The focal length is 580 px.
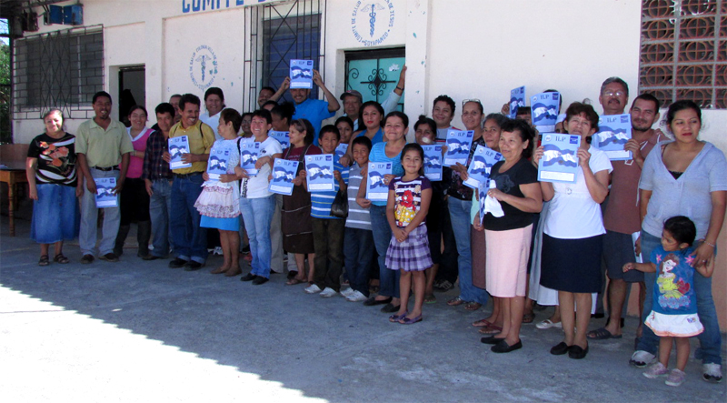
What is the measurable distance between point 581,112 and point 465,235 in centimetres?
152

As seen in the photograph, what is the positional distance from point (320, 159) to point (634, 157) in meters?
2.56

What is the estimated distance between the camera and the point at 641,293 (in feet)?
14.6

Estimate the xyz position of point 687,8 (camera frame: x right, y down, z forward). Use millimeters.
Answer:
(2723, -1619, 4895)

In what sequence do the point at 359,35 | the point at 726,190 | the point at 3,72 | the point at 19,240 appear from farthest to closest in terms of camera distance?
the point at 3,72 → the point at 19,240 → the point at 359,35 → the point at 726,190

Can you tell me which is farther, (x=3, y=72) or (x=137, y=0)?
(x=3, y=72)

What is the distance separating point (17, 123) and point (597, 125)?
10.9 meters

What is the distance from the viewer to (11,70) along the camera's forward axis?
36.8 ft

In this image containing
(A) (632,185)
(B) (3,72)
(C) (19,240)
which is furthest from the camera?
(B) (3,72)

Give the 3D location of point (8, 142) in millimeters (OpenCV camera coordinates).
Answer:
(-7321, -1219, 12016)

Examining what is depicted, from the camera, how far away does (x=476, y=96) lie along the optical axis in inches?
236

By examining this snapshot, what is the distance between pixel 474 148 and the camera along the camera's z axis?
5012mm

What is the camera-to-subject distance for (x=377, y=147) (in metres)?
4.99

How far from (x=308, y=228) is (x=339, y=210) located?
0.51 meters

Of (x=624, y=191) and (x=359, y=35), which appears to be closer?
(x=624, y=191)

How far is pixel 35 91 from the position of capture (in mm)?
10906

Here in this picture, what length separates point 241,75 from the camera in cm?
813

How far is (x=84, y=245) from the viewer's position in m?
6.90

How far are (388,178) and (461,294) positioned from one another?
1.28 meters

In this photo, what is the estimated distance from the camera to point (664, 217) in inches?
145

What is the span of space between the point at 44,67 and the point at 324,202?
317 inches

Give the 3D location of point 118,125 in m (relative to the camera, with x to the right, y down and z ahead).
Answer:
(-2.88, -0.90, 6.84)

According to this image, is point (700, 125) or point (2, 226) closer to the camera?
point (700, 125)
